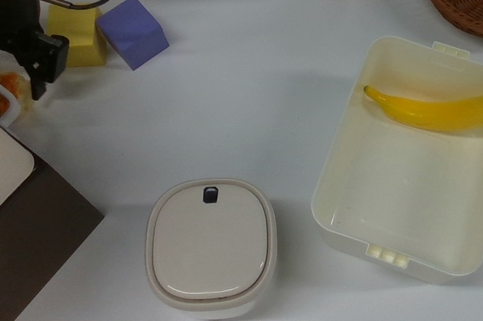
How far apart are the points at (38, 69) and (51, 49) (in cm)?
6.0
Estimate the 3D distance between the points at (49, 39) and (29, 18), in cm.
3.8
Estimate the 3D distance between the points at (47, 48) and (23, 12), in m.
0.059
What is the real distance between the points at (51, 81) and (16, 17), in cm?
10.2
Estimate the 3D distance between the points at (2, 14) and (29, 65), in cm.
8.9
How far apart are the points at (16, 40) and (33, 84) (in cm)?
7.0
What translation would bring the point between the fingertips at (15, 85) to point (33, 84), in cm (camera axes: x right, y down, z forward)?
3.6, -0.1, -2.9
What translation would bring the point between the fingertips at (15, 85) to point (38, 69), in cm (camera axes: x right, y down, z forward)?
4.5, -1.9, -3.6
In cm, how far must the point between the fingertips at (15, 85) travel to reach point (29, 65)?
7.6
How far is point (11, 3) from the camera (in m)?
0.727
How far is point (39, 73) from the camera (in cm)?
81.8
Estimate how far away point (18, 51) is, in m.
0.787
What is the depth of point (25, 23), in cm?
75.8
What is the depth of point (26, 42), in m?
0.783
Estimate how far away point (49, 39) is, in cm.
78.8
